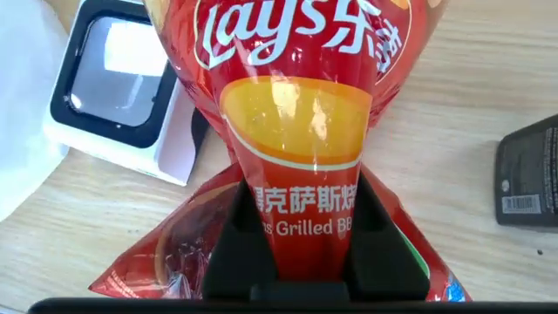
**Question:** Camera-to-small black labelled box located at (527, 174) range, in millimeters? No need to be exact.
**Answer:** approx. 170 millimetres

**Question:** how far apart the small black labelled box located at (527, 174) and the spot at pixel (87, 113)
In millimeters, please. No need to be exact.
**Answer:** approx. 280 millimetres

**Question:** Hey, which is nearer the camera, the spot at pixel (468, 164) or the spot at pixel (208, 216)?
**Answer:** the spot at pixel (208, 216)

